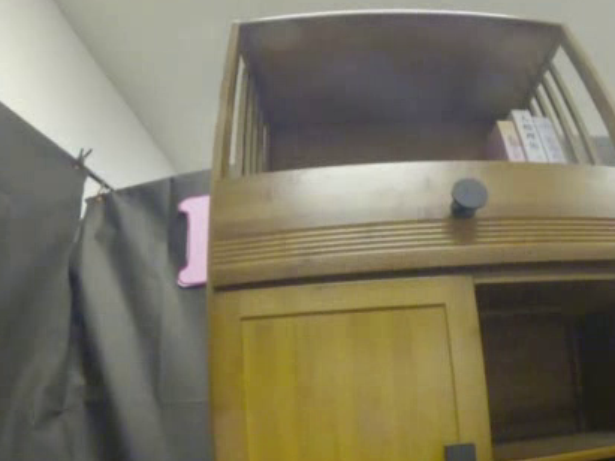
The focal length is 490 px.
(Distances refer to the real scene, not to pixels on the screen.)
Query: For the log: distance between the spot at <313, 436> and the spot at <401, 258>? Roughly is fine.
Result: About 8 inches apart.
Query: What distance is the spot at <404, 368> from the camera at? Roughly is fine.
Result: About 16 inches.
Query: I'd like the distance from the camera to the spot at <226, 256>. Roughly is fine.
Result: It's 18 inches away.
Query: Depth estimate for the spot at <449, 292>, please. Roughly is fine.
Result: The spot at <449, 292> sits about 17 inches away.
Query: What's the camera depth reading for the spot at <313, 436>? Roughly is fine.
Result: It's 15 inches away.
Query: Tell me how far it is between the spot at <220, 422> and the spot at <608, 178>. Roughly is fine.
Result: Straight line: 21 inches.
